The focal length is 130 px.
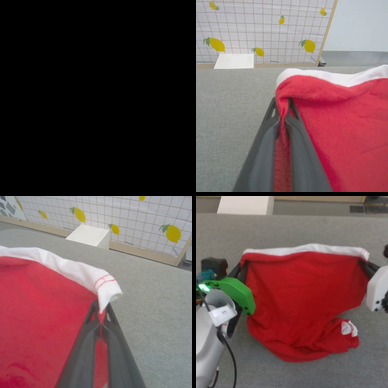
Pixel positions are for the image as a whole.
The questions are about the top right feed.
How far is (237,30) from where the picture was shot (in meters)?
0.695

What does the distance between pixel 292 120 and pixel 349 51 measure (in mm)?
1241

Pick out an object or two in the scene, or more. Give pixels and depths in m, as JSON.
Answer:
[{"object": "lemon-printed grid screen", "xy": [226, 26], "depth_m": 0.664}]

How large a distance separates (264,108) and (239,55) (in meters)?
0.664

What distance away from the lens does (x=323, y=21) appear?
0.765 meters

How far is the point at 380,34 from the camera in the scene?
1084mm

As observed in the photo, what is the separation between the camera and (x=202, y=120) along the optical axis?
0.228 m

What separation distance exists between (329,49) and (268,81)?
3.024 ft

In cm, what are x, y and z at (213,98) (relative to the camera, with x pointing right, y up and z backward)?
(-17.1, -0.6, -26.6)

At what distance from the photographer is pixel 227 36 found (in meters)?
0.704

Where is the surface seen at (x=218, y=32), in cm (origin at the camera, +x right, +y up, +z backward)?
(-41.8, 36.0, -67.7)

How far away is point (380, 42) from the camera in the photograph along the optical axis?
3.760 feet

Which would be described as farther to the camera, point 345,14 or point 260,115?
point 345,14

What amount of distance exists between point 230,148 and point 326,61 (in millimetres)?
1060

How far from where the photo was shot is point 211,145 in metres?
0.201

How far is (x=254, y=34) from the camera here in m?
0.731

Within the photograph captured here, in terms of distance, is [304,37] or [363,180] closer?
[363,180]

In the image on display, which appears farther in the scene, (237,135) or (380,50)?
(380,50)
